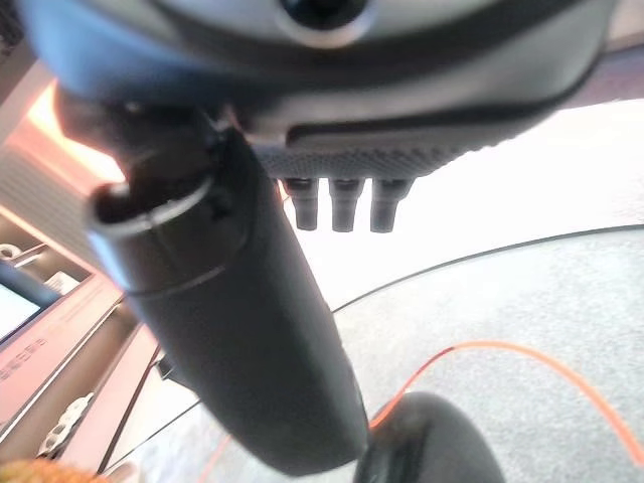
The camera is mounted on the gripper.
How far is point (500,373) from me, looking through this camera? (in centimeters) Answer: It's roughly 17.5cm from the lens.
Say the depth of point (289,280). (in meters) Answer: It's roughly 0.067m from the lens.
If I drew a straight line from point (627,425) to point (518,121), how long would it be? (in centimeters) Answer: It's about 14.3cm.
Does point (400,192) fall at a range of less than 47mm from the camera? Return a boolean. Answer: false
